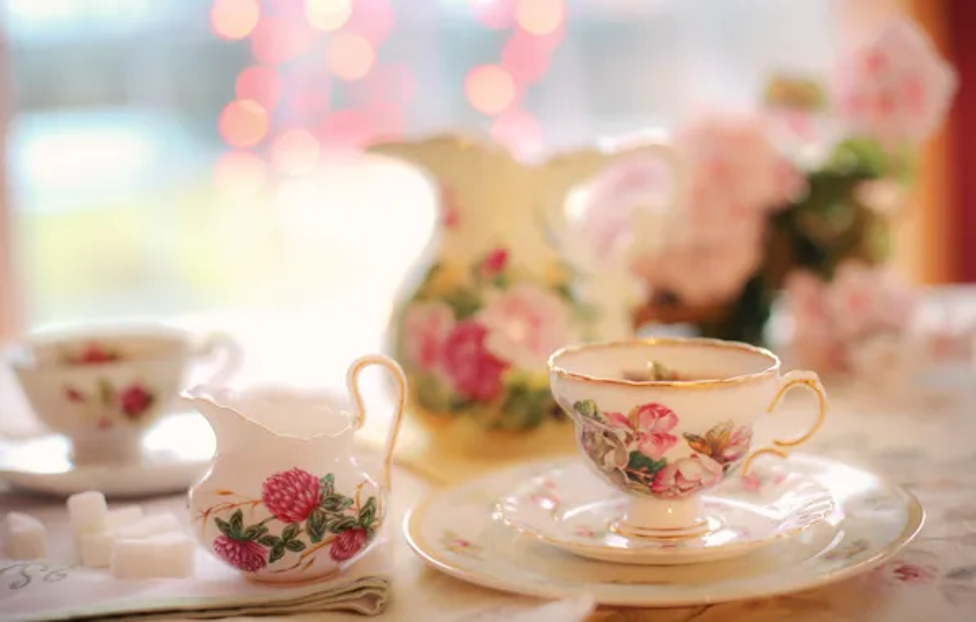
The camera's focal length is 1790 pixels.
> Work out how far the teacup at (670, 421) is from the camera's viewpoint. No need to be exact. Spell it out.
Seventy-one centimetres
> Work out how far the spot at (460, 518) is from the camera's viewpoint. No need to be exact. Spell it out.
Seventy-five centimetres
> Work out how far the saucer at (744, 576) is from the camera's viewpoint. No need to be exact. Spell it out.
Sixty-seven centimetres
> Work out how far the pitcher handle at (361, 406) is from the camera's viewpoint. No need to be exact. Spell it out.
Seventy-four centimetres
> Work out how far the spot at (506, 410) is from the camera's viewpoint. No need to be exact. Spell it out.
Ninety centimetres
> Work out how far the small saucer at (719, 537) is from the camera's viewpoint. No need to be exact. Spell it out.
Seventy-one centimetres
